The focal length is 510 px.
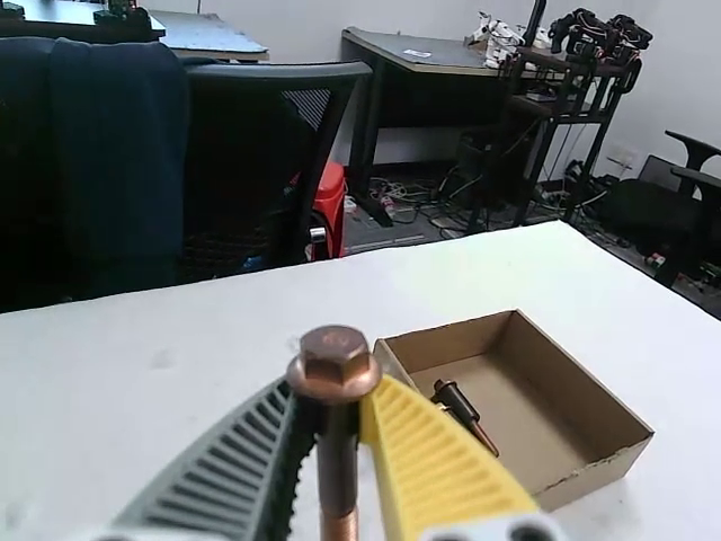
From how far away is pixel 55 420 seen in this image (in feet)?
1.424

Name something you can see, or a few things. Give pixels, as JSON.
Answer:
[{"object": "bolt", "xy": [334, 358]}]

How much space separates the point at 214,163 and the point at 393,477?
30.43 inches

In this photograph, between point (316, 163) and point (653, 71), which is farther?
point (653, 71)

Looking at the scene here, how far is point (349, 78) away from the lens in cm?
82.8

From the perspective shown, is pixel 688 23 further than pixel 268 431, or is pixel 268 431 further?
pixel 688 23

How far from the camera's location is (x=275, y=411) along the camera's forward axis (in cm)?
10.5

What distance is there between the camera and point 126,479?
0.395 meters

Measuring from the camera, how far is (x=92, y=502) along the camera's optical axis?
0.377 m

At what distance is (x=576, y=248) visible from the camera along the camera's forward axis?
0.841 metres

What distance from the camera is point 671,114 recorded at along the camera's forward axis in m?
2.489

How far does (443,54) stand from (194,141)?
1841mm

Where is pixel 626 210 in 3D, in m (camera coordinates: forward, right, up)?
(1.990, 1.031, 0.251)

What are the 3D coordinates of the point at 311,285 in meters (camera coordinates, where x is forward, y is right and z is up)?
(0.655, -0.066, -0.014)

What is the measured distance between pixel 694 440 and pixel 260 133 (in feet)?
2.277

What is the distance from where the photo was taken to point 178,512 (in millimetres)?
80

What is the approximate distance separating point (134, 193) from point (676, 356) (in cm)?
72.2

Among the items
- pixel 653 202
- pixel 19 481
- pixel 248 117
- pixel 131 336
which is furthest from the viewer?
pixel 653 202
